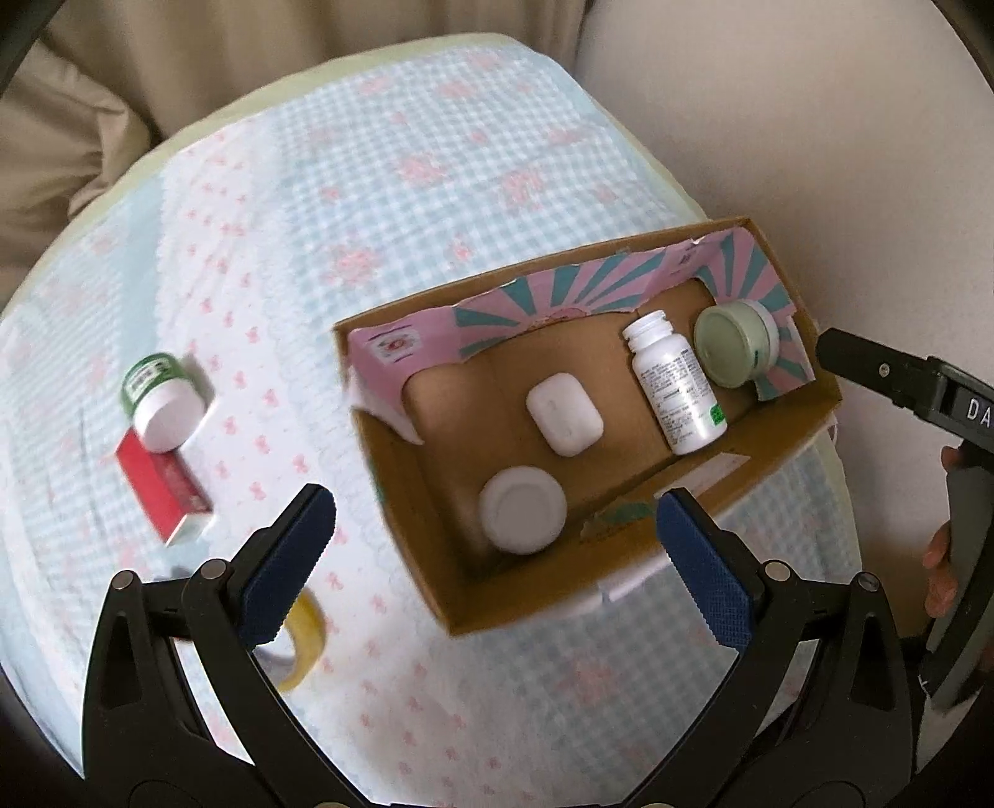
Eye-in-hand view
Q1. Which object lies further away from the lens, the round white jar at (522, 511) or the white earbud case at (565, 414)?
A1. The white earbud case.

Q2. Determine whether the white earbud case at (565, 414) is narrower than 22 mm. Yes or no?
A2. No.

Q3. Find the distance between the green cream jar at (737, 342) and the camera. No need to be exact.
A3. 25 cm.

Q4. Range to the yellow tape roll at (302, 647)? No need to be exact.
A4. 20 cm.

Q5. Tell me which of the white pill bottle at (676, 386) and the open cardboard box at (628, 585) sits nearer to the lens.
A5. The open cardboard box.

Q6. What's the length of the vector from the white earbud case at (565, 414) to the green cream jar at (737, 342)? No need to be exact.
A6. 15 cm.

